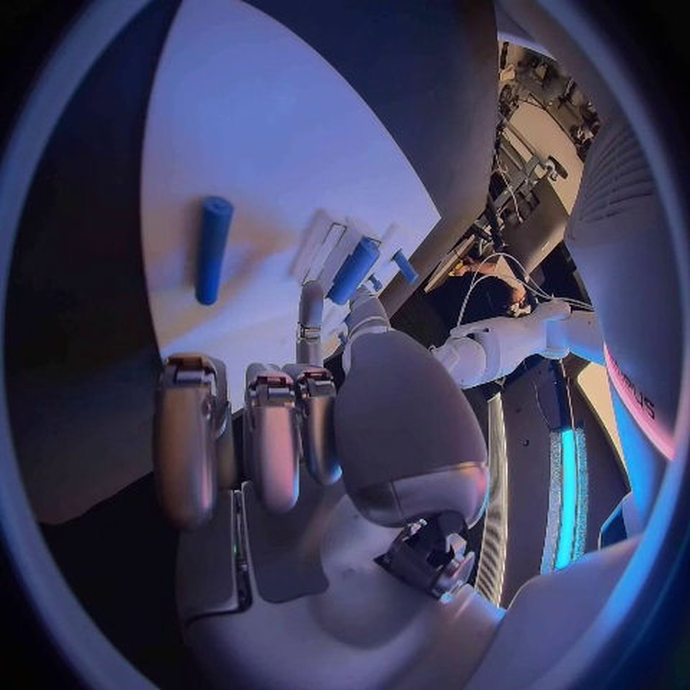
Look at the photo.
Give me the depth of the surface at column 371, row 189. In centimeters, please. 13.6 cm or so.
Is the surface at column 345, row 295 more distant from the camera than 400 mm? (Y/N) N.
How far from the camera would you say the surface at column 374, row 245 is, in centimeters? The camera is 16.2 cm from the surface at column 374, row 245.
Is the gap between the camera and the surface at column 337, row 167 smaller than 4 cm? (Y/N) N.
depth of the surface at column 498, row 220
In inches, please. 21.1 in from the camera.
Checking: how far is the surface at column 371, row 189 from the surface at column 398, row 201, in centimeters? About 5.5 cm.
